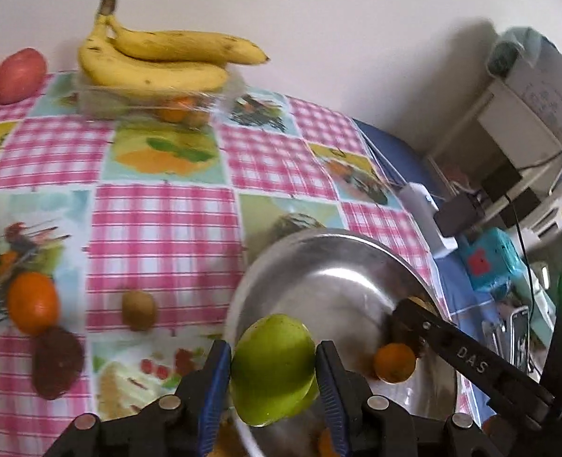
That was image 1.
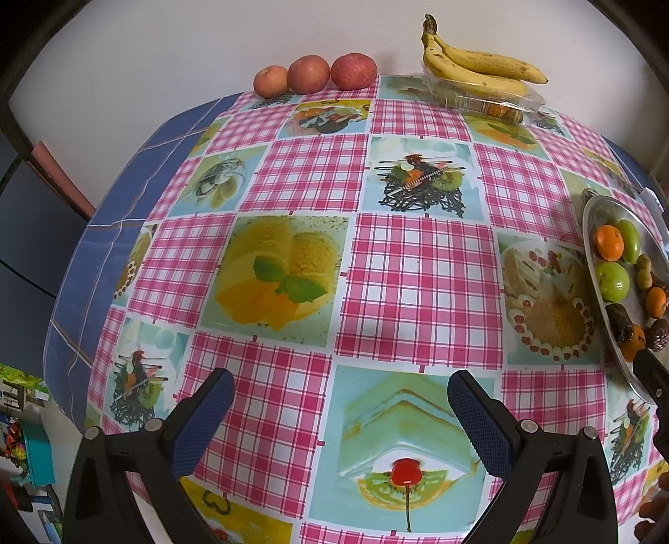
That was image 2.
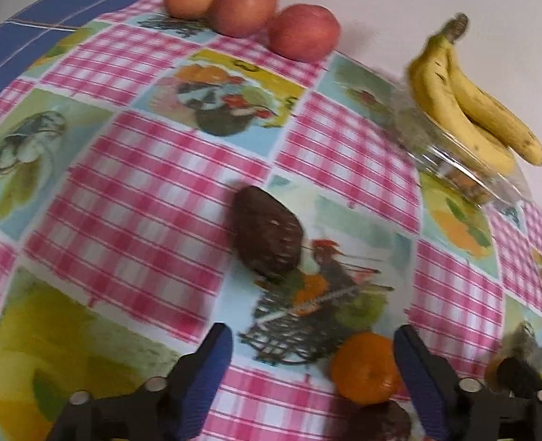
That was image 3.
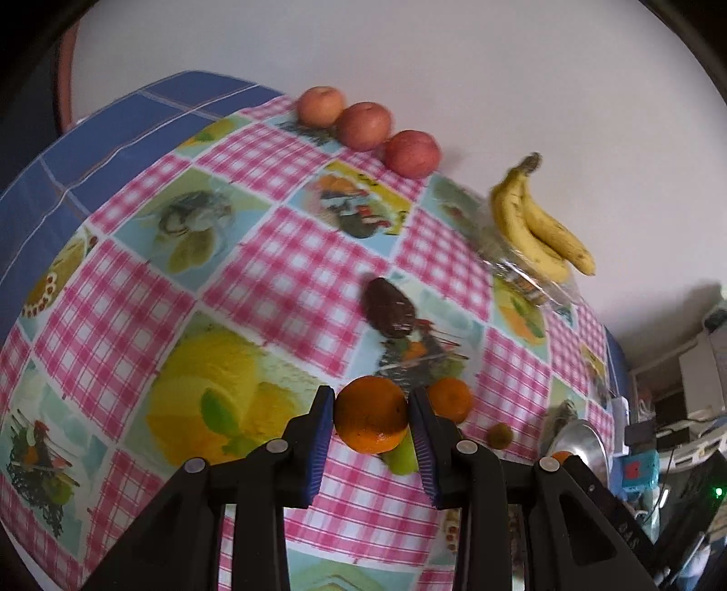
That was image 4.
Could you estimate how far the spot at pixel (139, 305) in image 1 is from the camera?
15.7 centimetres
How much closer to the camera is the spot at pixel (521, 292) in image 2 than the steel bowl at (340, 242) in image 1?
8.2 centimetres
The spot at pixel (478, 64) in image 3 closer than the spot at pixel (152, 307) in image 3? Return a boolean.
false
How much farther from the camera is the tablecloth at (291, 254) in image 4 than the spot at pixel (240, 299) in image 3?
7.8 centimetres
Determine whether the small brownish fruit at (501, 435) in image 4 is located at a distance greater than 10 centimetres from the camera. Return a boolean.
true
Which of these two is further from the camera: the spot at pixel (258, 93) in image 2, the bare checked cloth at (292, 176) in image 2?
the spot at pixel (258, 93) in image 2
